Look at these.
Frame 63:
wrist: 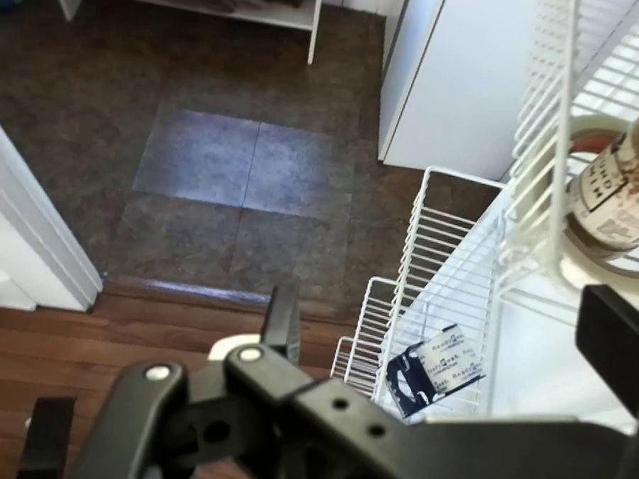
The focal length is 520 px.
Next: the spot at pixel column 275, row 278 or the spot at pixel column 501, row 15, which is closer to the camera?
spot at pixel column 501, row 15
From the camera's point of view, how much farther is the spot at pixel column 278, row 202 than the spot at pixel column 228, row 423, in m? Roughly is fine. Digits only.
1.3
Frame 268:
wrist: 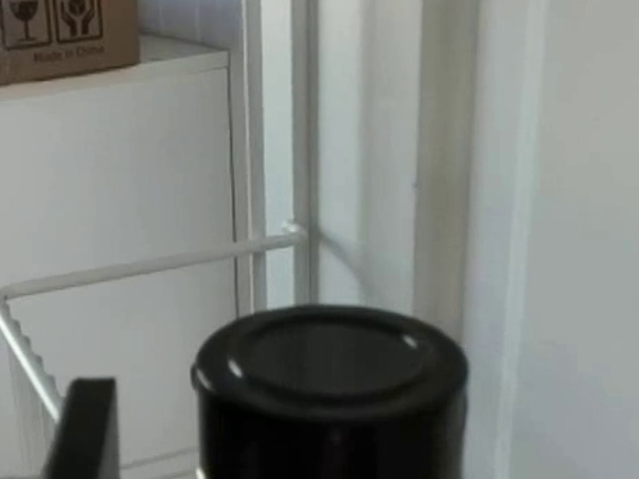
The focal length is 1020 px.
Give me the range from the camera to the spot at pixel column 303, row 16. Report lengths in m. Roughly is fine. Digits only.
0.3
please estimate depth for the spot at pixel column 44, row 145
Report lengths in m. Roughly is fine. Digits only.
0.9
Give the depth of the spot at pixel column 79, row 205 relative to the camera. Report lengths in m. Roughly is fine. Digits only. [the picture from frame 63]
1.4
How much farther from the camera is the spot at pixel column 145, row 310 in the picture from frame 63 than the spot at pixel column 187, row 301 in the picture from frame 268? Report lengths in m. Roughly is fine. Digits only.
0.3
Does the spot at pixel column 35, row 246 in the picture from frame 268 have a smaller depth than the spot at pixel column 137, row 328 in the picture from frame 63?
yes
